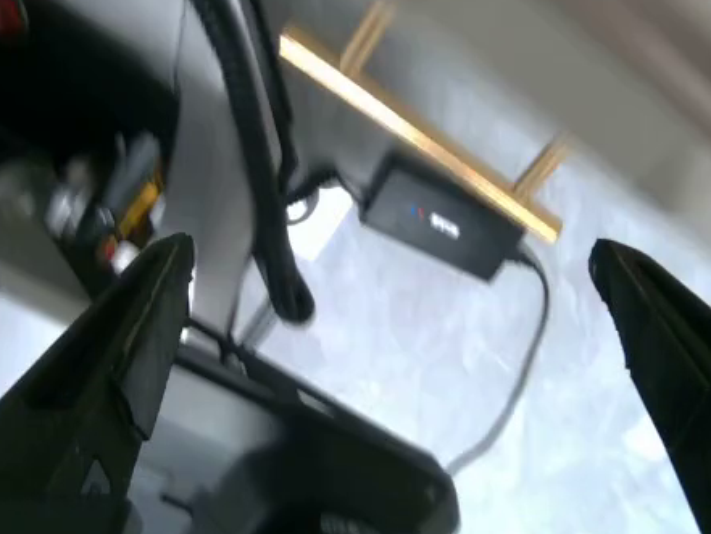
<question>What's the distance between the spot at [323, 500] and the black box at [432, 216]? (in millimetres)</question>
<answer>The direct distance between the spot at [323, 500] and the black box at [432, 216] works out to 442 millimetres.</answer>
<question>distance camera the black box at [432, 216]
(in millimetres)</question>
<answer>From the lens, the black box at [432, 216] is about 664 millimetres away.</answer>
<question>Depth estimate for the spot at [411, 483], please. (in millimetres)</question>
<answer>The photo places the spot at [411, 483] at a depth of 298 millimetres.</answer>
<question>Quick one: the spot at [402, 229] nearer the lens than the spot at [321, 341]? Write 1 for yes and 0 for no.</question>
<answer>1</answer>
